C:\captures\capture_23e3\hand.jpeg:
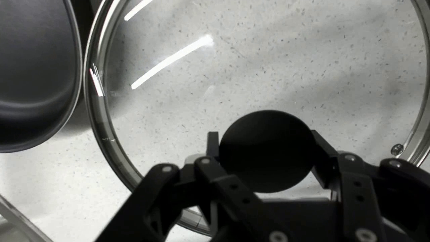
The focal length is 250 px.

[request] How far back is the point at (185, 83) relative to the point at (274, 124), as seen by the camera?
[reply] Roughly 0.13 metres.
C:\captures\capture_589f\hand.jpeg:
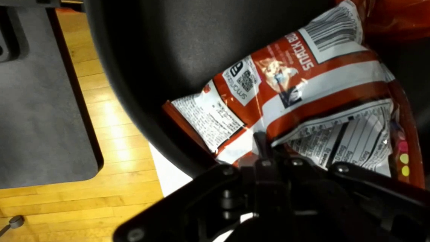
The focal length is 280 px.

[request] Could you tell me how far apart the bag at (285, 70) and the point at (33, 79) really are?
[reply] Roughly 0.26 metres.
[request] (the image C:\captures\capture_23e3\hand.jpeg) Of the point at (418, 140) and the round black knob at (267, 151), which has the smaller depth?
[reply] The round black knob at (267, 151).
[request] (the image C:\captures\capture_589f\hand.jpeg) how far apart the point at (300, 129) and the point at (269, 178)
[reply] Roughly 0.05 metres.
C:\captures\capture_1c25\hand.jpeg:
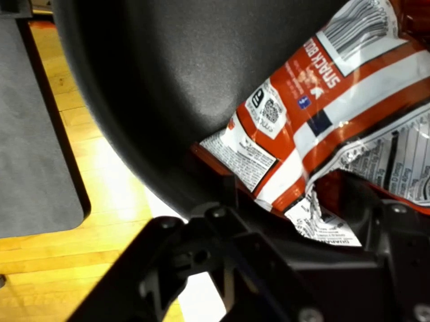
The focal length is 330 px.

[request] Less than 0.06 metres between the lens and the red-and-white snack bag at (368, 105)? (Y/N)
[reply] N.
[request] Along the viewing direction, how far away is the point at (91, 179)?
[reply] Roughly 1.28 metres.
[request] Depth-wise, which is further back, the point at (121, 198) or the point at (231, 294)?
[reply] The point at (121, 198).
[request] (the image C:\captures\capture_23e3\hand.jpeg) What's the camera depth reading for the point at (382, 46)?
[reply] Roughly 0.24 metres.
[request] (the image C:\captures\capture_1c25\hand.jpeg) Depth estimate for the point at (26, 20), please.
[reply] Roughly 0.27 metres.
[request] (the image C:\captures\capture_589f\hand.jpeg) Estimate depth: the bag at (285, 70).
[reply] Roughly 0.16 metres.
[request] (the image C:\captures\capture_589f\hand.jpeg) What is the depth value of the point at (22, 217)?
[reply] Roughly 1.47 metres.
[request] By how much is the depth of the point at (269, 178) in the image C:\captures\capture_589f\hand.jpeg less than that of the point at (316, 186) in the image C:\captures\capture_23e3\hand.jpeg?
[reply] 0.21 metres.
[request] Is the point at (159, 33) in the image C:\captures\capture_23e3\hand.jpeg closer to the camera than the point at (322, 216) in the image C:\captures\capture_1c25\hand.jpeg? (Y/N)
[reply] N.
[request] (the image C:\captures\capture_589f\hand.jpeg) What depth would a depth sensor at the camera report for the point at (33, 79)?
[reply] Roughly 0.29 metres.
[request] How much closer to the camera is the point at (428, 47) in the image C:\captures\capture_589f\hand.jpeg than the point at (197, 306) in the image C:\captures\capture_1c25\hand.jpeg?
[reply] 0.09 metres.
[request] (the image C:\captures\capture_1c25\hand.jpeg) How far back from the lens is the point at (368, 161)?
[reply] Roughly 0.15 metres.
